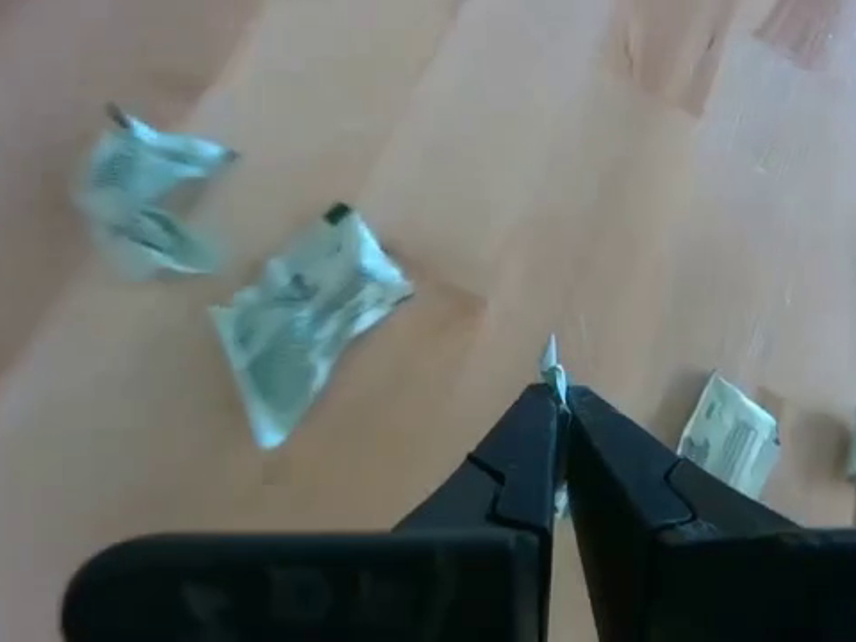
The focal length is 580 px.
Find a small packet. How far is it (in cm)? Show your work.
Position in the image: (152, 168)
Endpoints: (128, 275), (180, 136)
Span in pixels = sqrt((180 - 128)**2 + (275 - 136)**2) = 148 px
Actual span ~ 3.5 cm
Depth = focal length * actual span / span in pixels = 580 * 3.5 / 148 = 13.7 cm
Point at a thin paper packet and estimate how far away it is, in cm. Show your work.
Position in the image: (330, 286)
Endpoints: (237, 382), (387, 258)
Span in pixels = sqrt((387 - 237)**2 + (382 - 258)**2) = 195 px
Actual span ~ 4.6 cm
Depth = focal length * actual span / span in pixels = 580 * 4.6 / 195 = 13.7 cm
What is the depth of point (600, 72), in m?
0.190
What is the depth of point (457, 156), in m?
0.167
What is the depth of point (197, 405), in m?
0.133
